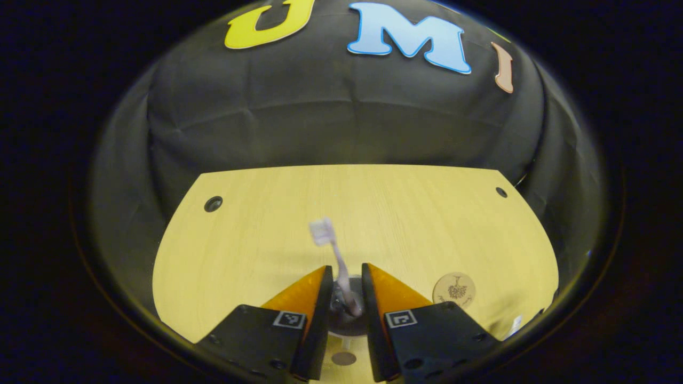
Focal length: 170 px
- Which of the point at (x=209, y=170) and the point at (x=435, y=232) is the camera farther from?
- The point at (x=209, y=170).
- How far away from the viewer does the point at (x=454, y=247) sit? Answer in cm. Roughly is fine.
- 30 cm.
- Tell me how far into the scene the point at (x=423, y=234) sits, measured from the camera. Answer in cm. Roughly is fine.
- 33 cm.
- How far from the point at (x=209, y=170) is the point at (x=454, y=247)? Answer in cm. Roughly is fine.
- 86 cm.
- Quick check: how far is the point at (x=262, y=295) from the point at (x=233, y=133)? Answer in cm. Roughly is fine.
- 55 cm.
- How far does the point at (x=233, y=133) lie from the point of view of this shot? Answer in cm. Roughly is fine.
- 47 cm.
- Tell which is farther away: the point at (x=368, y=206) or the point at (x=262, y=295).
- The point at (x=368, y=206).
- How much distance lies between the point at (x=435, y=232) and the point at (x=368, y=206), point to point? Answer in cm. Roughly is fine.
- 17 cm.
